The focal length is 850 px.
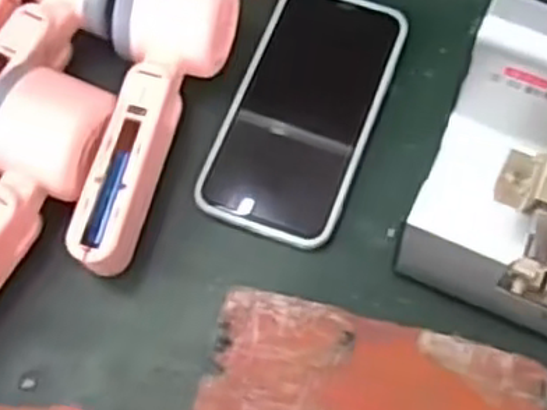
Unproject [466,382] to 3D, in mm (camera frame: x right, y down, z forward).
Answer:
(83, 76, 374)

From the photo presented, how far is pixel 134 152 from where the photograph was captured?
41.9cm

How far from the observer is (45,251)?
0.443 m

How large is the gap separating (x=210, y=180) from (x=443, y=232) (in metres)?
0.139

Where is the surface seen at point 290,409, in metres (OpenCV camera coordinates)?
(0.008, 0.085, 0.372)

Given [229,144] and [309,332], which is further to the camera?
[229,144]

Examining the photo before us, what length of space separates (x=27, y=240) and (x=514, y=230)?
0.239 metres

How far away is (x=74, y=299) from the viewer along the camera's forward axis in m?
0.436

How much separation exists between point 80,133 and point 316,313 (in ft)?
0.474

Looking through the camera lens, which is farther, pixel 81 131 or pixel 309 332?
pixel 81 131

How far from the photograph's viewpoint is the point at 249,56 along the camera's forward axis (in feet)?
1.542

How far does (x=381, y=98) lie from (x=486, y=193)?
4.56 inches

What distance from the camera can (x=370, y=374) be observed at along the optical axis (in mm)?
376

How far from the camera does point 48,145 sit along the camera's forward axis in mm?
419

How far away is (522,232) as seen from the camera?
35.2 cm

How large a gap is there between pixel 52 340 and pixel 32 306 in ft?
0.065

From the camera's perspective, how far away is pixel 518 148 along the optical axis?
0.359 meters

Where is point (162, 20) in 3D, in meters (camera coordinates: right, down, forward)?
(-0.057, -0.096, 0.437)

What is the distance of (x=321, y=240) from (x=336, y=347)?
0.074 m

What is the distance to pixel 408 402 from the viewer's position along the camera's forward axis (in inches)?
14.68
